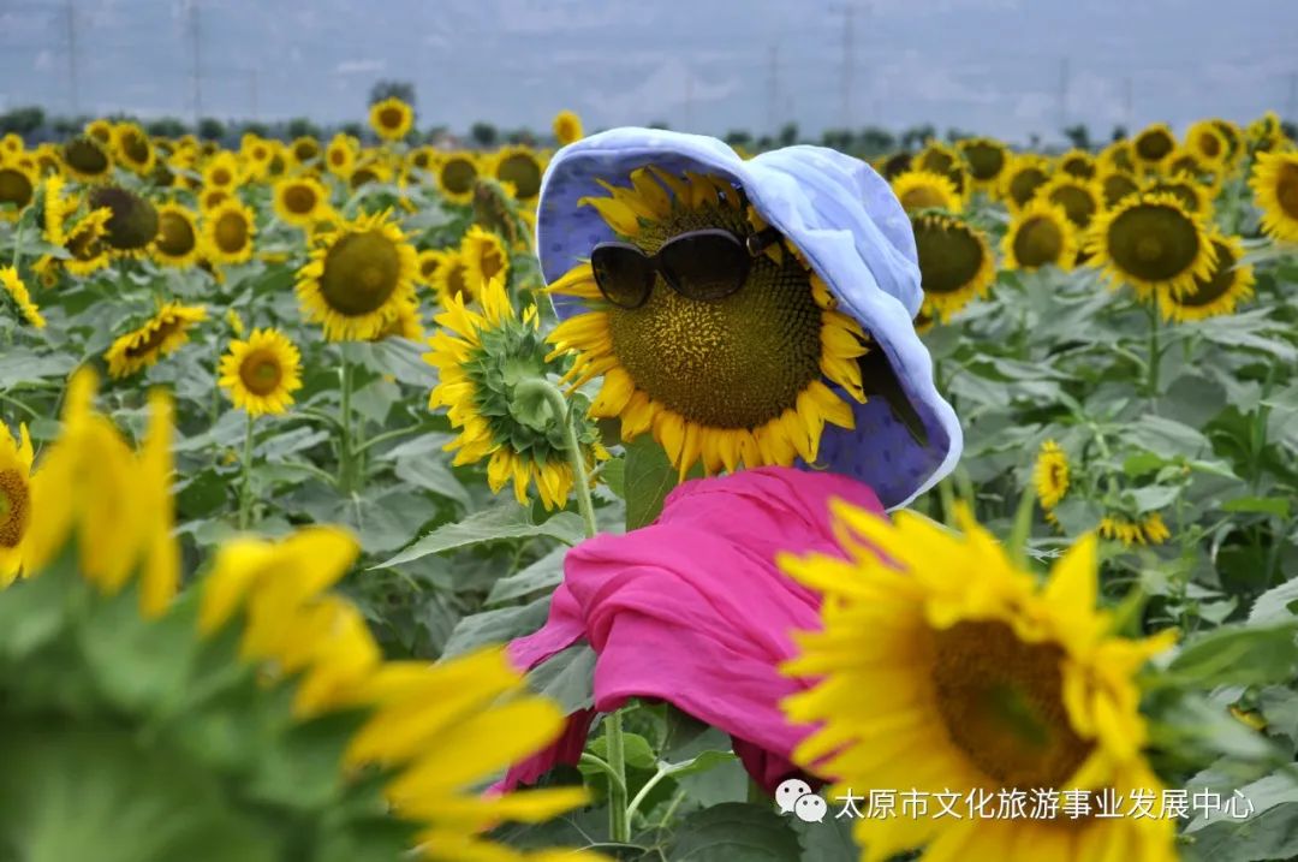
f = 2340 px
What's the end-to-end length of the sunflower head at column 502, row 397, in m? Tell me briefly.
Maybe 0.18 metres.

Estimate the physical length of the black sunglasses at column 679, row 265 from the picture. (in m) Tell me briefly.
I'd put the black sunglasses at column 679, row 265 at 0.13 metres.

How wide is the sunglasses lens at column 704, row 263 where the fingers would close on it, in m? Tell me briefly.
About 0.06 metres.

